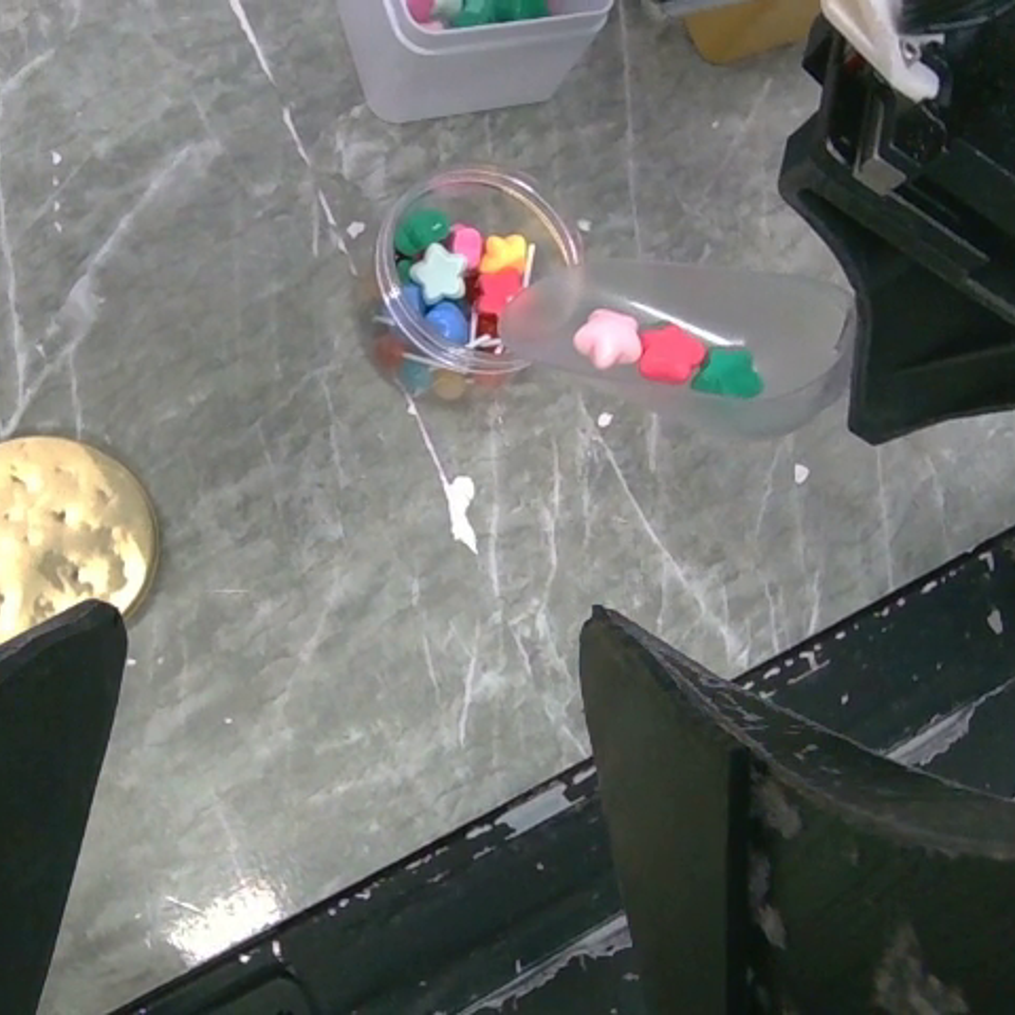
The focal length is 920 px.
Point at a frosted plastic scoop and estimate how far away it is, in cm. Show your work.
Pixel: (777, 316)
Edges: (666, 414), (683, 265)
Size in the image = √((683 − 666)² + (414 − 265)²) = 150 px
Real size ≈ 5.3 cm
Distance = focal length × real size ÷ size in the image = 920 × 5.3 ÷ 150 = 32.5 cm
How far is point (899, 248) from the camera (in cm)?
21.1
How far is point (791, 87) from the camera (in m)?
0.476
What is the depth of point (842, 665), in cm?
43.5
